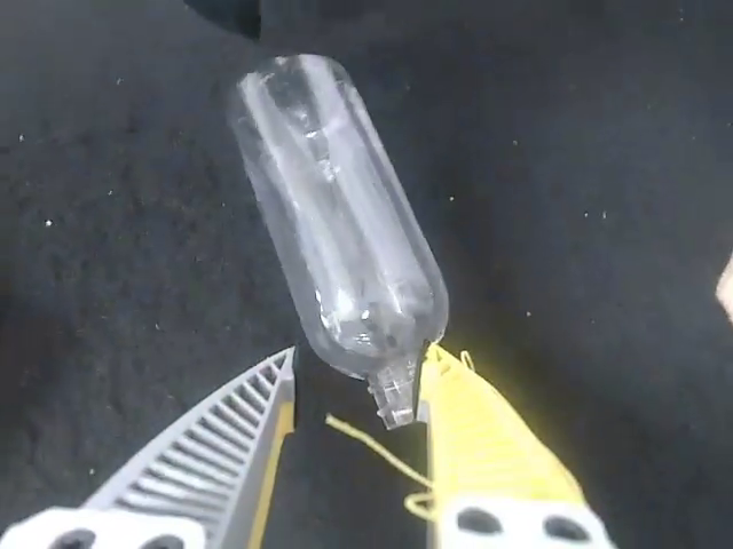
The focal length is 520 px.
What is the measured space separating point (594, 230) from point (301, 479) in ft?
0.446

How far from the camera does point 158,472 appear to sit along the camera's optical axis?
0.284 ft

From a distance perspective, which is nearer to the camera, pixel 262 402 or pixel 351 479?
pixel 262 402

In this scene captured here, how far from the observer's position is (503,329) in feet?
0.592

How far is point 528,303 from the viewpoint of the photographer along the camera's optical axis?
181 mm

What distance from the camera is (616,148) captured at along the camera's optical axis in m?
0.196

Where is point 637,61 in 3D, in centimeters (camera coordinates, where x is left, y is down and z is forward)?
(-10.9, -8.6, 20.9)

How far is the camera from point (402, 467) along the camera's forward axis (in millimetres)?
172

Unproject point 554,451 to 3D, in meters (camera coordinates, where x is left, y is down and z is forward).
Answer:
(-0.058, 0.055, 0.160)

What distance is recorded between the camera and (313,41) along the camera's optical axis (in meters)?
0.282

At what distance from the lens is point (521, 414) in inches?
6.57

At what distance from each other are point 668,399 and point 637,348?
1.7 centimetres

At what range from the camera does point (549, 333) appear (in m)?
0.175

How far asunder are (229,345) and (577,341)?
0.134 m

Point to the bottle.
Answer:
(332,217)

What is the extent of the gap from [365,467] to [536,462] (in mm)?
98

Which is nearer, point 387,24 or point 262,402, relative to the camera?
point 262,402
